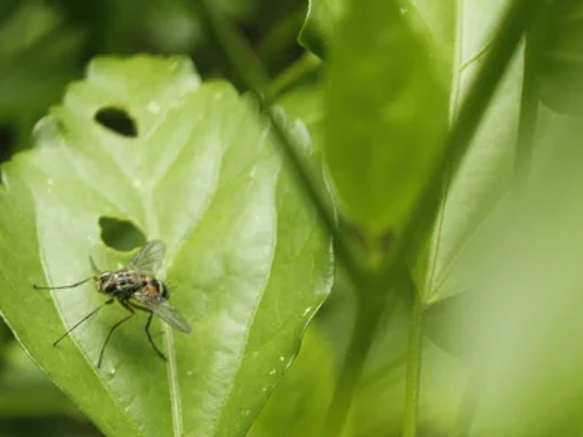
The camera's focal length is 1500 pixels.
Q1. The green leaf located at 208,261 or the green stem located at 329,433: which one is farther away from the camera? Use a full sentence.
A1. Comparing the green leaf located at 208,261 with the green stem located at 329,433, the object at greater depth is the green leaf.

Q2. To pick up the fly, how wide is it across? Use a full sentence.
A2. The fly measures 0.9 centimetres across.

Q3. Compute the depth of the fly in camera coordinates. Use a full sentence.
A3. Measured from the camera, the fly is 13.6 centimetres away.

